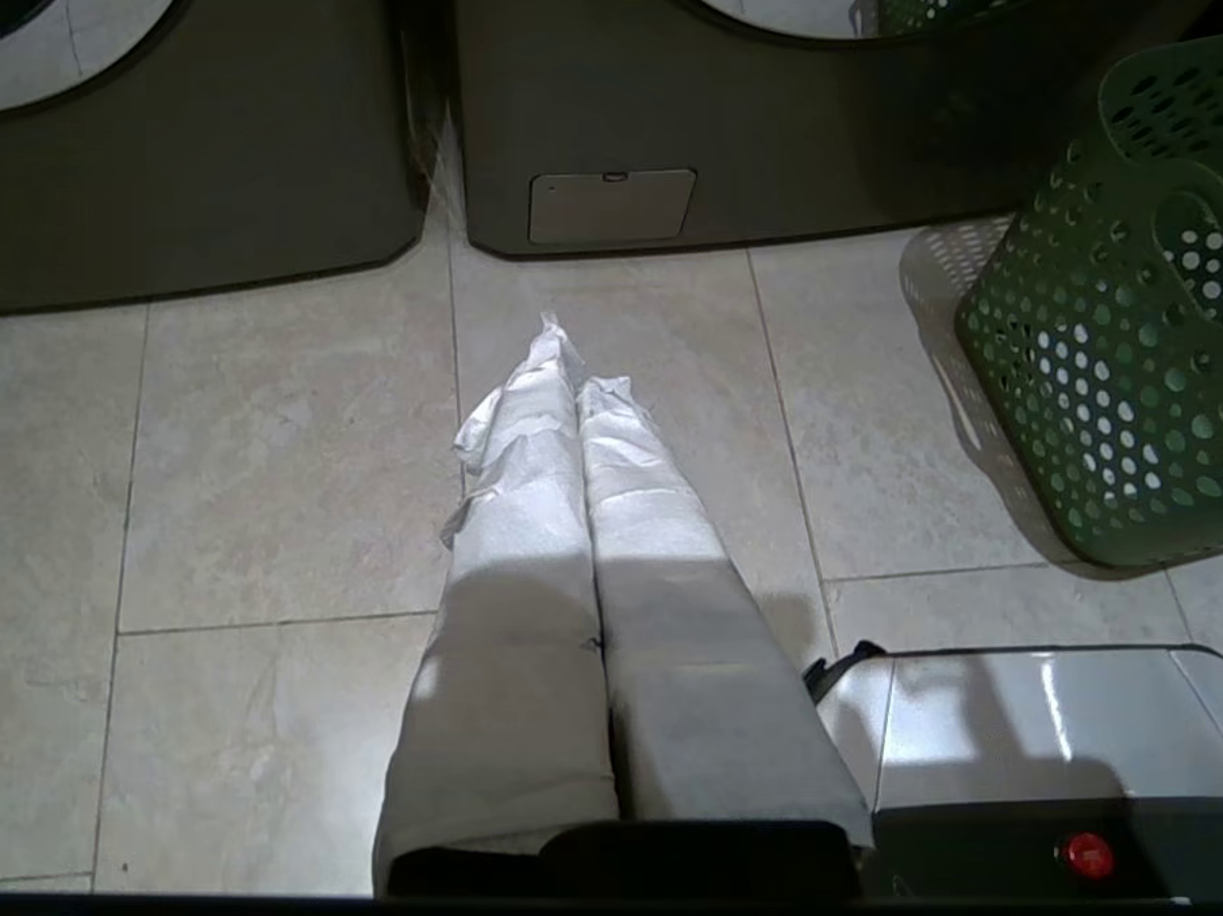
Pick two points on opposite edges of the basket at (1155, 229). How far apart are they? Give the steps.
Real span ~ 44.1 cm
Edges: (1155, 47), (1155, 569)
Span in the image = 569 - 47 = 522 px
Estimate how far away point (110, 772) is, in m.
0.80
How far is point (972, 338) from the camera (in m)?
0.92
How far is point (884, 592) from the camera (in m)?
0.85
